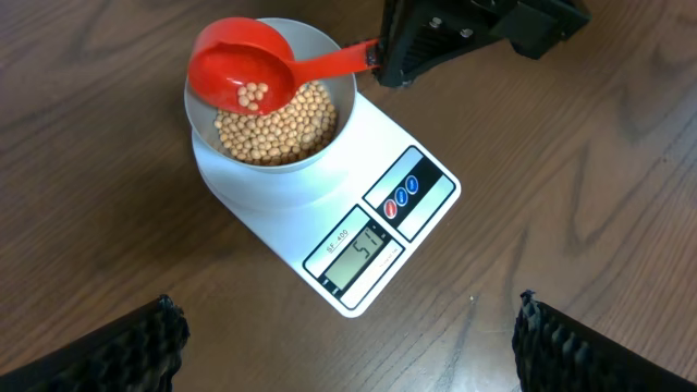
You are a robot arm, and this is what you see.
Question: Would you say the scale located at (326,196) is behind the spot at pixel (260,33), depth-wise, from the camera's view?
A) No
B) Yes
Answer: B) Yes

